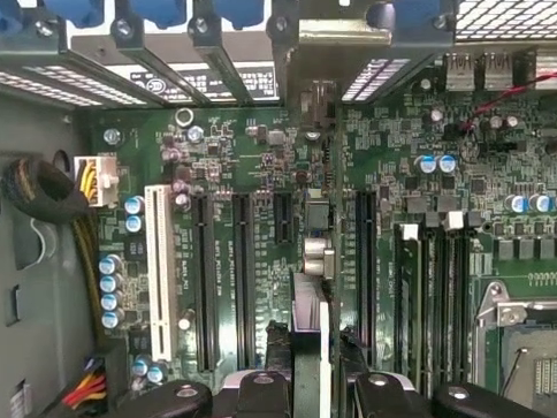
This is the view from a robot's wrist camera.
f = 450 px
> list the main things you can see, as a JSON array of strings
["green motherboard", "white PCI slot", "black expansion slots", "memory slots", "capacitors", "CPU socket", "metal computer case", "cables", "blue plastic parts", "expansion card", "gripper jaws"]
> the depth at point column 542, row 62? Tell me briefly.
Maybe 19.0 centimeters.
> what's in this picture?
It's a wrist-camera view looking down into an open computer case, with a green motherboard full of slots and the gripper's jaws at the bottom holding a card upright over the board.
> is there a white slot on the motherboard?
Yes, there's a long white slot on the left side of the board.
